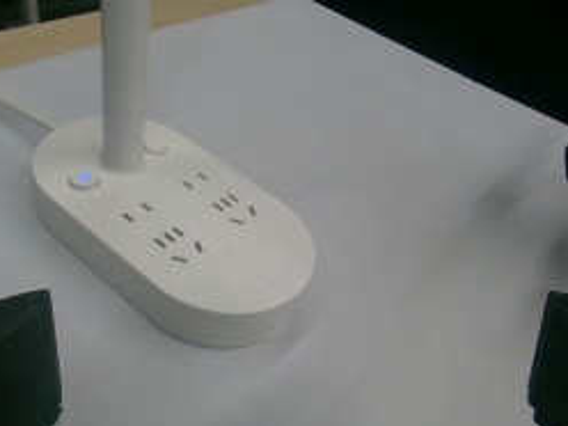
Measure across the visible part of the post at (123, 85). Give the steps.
True span ≈ 2.0 cm
Edge pixels: (104, 85), (145, 85)
Span in the image = 145 - 104 = 41 px
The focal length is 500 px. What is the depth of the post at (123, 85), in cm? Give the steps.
Distance from the camera = focal length * true span / span in the image = 500 * 2.0 / 41 = 24.4 cm
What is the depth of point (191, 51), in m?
0.459
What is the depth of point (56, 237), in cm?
27.7
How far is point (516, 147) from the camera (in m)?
0.458
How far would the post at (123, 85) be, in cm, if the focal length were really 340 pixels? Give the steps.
Distance from the camera = focal length * true span / span in the image = 340 * 2.0 / 41 = 16.6 cm
